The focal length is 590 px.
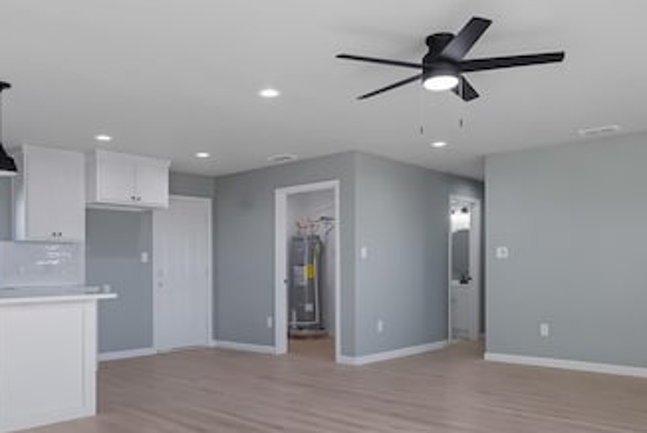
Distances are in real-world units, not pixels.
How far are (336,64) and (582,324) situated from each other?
4259 mm

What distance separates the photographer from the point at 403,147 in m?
6.89

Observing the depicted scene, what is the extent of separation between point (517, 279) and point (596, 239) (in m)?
0.99

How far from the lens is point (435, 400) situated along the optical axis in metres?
5.00

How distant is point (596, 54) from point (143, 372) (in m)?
5.17

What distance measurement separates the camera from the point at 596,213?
649 centimetres

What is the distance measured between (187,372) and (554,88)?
4507 millimetres

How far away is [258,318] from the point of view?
7894mm

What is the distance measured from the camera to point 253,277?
7980mm

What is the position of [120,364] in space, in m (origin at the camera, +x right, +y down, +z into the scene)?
(-2.42, 1.77, 6.81)

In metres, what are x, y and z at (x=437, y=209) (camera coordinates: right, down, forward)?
(1.57, -0.07, 8.32)

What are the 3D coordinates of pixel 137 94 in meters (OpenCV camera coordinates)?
(-1.46, -0.94, 4.65)

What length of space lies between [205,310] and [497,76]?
553cm

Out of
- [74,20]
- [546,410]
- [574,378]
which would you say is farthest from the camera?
[574,378]

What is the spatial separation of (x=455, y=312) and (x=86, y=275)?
5518 mm

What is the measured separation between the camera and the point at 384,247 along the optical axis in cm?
730

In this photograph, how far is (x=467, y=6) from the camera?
3201mm

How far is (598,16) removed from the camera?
339 centimetres

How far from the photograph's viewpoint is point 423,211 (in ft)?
26.3

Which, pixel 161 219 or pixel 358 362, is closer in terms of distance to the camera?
pixel 358 362

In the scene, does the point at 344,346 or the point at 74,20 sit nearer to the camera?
the point at 74,20

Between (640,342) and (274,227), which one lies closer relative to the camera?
(640,342)

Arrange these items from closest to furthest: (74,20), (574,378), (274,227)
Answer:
(74,20)
(574,378)
(274,227)
